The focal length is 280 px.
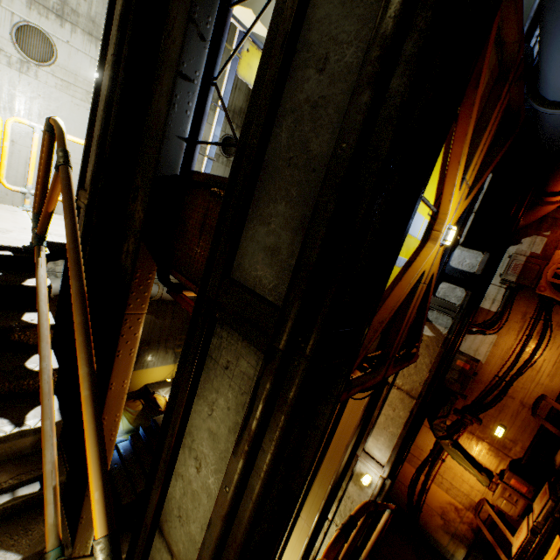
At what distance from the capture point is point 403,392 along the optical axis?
464cm

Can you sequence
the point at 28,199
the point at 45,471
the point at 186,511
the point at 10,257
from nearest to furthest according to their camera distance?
1. the point at 186,511
2. the point at 45,471
3. the point at 10,257
4. the point at 28,199

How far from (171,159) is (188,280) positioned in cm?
126

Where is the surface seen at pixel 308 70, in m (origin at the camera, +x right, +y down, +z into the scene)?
(0.12, -0.88, 1.17)

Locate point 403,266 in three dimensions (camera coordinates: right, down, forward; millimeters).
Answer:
(1194, -131, 2701)

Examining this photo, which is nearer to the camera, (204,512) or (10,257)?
(204,512)

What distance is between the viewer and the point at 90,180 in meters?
2.99

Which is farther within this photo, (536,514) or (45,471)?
(536,514)

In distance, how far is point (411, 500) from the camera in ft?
22.1

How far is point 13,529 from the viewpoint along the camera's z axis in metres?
1.91

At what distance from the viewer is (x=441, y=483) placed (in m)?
6.42

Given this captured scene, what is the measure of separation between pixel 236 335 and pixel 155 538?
152 cm

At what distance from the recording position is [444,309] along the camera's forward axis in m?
4.28

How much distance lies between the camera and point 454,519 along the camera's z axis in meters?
6.21

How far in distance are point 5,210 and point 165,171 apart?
3.14 metres

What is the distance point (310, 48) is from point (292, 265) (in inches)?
36.0

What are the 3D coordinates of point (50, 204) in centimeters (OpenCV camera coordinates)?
(-205, -68, 250)

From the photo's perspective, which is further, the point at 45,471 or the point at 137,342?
the point at 137,342

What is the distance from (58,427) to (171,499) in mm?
1289

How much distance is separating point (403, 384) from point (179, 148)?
4.71 meters

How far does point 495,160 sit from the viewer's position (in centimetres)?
305

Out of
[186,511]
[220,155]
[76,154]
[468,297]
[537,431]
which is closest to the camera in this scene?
[186,511]

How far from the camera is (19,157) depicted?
7059mm
